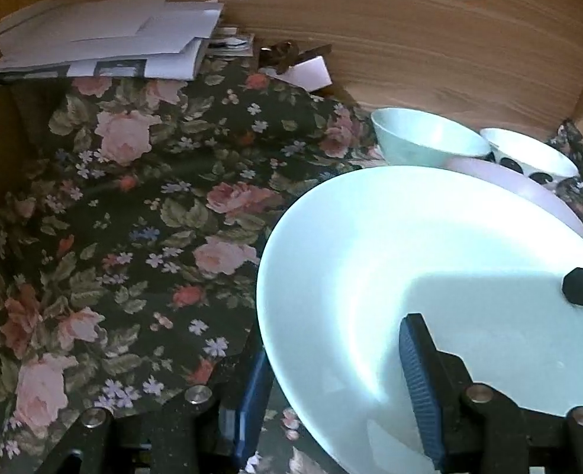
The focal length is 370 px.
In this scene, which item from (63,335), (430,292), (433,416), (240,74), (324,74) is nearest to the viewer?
(433,416)

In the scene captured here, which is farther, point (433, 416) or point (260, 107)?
point (260, 107)

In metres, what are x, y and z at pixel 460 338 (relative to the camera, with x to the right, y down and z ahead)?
(0.069, 0.042, 0.134)

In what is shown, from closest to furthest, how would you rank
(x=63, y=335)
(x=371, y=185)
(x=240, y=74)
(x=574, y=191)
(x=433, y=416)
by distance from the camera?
(x=433, y=416) → (x=371, y=185) → (x=63, y=335) → (x=240, y=74) → (x=574, y=191)

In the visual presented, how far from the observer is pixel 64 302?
0.743 feet

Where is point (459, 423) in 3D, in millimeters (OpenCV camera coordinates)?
(36, 42, 67)

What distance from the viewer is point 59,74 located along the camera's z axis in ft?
0.760

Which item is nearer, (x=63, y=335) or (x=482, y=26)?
(x=63, y=335)

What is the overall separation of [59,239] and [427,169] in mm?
297

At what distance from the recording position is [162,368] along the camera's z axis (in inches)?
7.95

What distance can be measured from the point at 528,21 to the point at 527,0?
0.031 metres

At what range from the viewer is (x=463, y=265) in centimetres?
16.1

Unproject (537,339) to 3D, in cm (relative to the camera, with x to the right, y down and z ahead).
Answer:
(11.2, 4.9, 13.4)

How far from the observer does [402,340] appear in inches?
4.49

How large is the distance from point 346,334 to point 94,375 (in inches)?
6.45

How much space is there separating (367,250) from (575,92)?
1.798ft

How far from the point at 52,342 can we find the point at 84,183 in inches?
6.48

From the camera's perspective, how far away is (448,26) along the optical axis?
1.226 feet

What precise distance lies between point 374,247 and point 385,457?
0.093m

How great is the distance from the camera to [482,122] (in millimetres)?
472

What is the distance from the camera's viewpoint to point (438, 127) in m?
0.434

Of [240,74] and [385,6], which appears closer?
[240,74]

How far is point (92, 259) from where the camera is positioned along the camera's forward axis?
0.851ft
